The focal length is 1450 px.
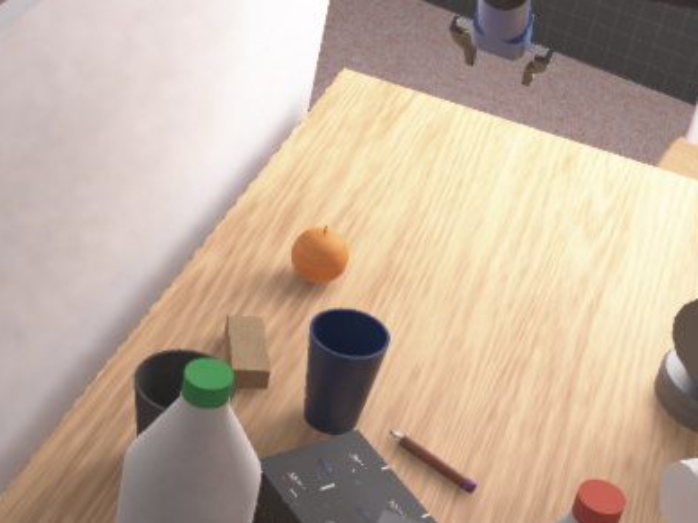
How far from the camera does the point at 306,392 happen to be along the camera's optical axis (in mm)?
1353

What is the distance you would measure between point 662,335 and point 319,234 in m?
0.397

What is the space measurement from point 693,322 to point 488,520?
0.302 meters

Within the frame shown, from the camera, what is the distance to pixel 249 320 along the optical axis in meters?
1.442

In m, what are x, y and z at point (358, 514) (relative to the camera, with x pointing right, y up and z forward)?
(0.008, -0.205, 1.187)

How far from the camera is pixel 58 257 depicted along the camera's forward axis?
1.293 metres

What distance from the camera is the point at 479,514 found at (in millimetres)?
1305

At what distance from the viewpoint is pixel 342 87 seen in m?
1.931

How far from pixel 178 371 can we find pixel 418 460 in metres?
0.238

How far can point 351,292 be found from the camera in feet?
5.089

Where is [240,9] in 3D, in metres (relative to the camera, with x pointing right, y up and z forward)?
(-0.117, 0.271, 1.568)

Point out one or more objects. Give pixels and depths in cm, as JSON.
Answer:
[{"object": "box", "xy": [247, 351], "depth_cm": 140.3}, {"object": "bottle", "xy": [184, 513], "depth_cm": 92.0}, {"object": "cup", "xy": [339, 374], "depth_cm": 130.9}, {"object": "marker", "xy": [434, 462], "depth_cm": 133.8}]

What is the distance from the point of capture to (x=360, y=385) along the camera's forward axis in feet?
4.340

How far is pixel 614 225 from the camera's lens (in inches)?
69.44
